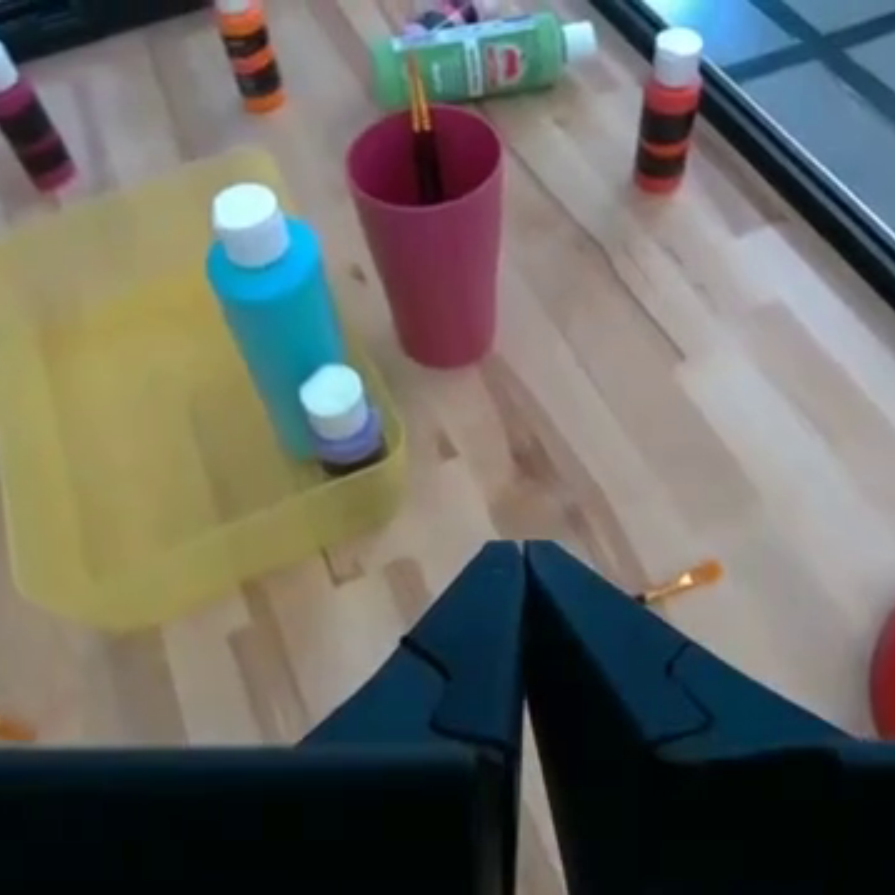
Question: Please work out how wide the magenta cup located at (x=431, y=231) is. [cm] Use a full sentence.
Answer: The magenta cup located at (x=431, y=231) is approximately 6.6 centimeters in width.

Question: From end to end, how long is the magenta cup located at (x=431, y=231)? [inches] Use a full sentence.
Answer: The estimate for the length of the magenta cup located at (x=431, y=231) is 4.9 inches.

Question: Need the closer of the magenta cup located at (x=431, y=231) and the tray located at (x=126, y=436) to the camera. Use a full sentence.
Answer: Between the magenta cup located at (x=431, y=231) and the tray located at (x=126, y=436), the one closer to the camera is the magenta cup.

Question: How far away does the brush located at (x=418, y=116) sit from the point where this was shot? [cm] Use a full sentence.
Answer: In camera coordinates, the brush located at (x=418, y=116) has a depth of 40.1 centimeters.

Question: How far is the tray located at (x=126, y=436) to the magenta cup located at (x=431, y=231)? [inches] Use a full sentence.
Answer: The distance separating the tray located at (x=126, y=436) and the magenta cup located at (x=431, y=231) is roughly 8.8 inches.

